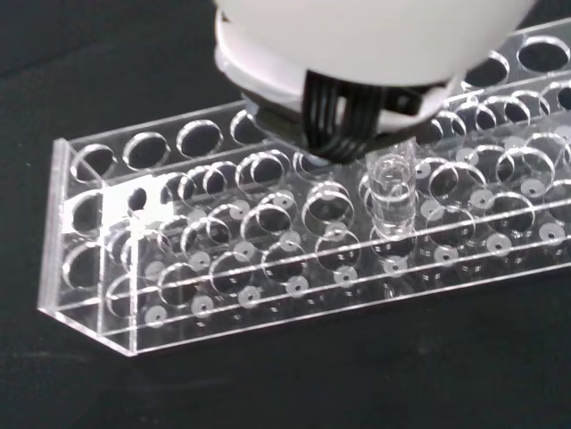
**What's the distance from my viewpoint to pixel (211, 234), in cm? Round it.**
~28cm

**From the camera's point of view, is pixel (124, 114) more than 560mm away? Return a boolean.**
False

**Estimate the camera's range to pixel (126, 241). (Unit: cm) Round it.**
~28cm

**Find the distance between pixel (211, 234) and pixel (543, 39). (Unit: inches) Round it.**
~7in

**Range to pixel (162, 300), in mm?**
~272mm

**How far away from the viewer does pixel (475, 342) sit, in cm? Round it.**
~24cm

